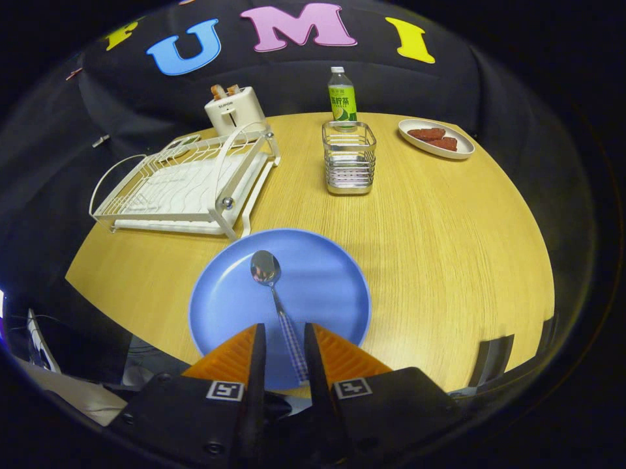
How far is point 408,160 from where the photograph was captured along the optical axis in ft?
1.250

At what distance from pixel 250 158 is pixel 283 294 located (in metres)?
0.249

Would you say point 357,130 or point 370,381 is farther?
point 357,130

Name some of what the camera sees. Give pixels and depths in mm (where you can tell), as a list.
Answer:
- oval white dish (437,139): 410 mm
- blue plate (318,292): 230 mm
- metal spoon (268,271): 237 mm
- green-labelled bottle (342,96): 387 mm
- metal wire basket (349,160)
- white wire dish rack (181,186)

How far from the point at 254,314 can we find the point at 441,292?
221 mm

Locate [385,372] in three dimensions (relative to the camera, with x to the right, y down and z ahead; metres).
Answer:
(0.035, 0.069, 0.071)

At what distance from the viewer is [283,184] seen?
0.373 metres

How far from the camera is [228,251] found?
0.253m

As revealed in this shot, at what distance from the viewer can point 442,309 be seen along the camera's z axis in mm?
199

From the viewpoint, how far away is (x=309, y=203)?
0.335 metres

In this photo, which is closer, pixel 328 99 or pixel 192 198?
pixel 192 198

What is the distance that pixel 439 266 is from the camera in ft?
0.765

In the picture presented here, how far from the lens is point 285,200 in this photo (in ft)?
1.134

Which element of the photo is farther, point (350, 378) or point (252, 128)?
point (252, 128)

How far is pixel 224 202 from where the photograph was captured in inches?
9.73

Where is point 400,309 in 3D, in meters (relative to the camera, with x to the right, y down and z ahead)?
(0.101, 0.094, 0.213)

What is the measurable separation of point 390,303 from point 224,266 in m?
0.208

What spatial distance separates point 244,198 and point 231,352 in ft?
0.957
